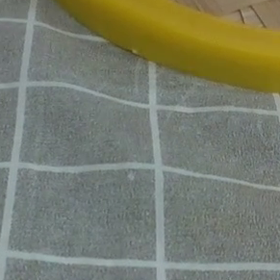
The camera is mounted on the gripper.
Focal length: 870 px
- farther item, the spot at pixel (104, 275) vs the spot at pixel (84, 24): spot at pixel (84, 24)
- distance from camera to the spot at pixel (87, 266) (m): 0.261
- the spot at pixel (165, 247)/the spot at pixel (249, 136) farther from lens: spot at pixel (249, 136)
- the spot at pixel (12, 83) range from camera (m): 0.321
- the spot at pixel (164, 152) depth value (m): 0.303
